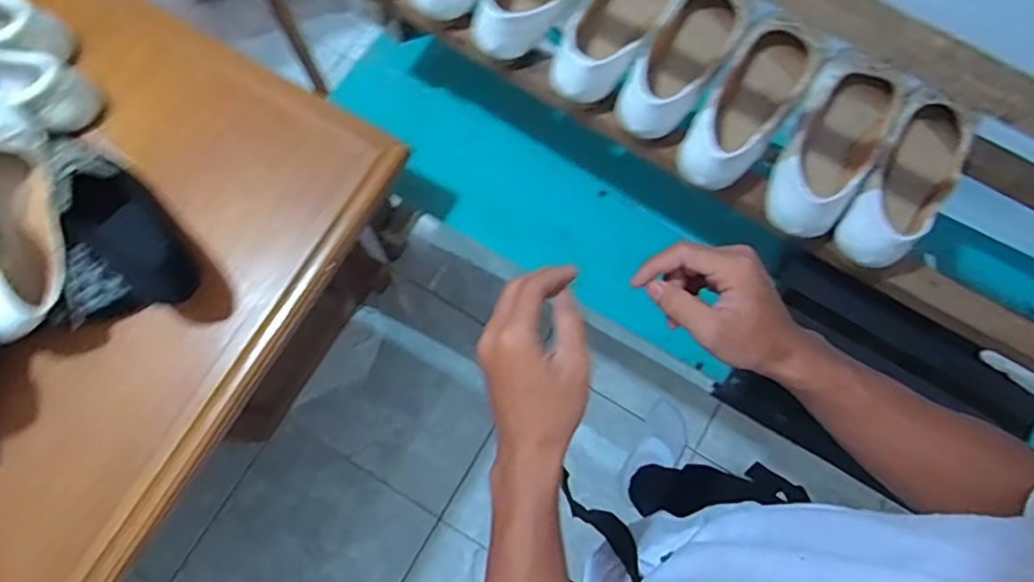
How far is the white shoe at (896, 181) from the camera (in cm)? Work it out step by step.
Opposite edges: (956, 105), (861, 265)
True size across the view ≈ 18.0 cm
Size in pixels = √((956 - 861)² + (265 - 105)²) = 186 px
Focal length ≈ 630 px
Distance from the camera = focal length × true size / size in pixels = 630 × 18.0 / 186 = 61.0 cm
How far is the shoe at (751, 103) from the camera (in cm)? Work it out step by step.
Opposite edges: (798, 24), (697, 187)
True size across the view ≈ 19.1 cm
Size in pixels = √((798 - 697)² + (187 - 24)²) = 192 px
Distance from the camera = focal length × true size / size in pixels = 630 × 19.1 / 192 = 62.7 cm
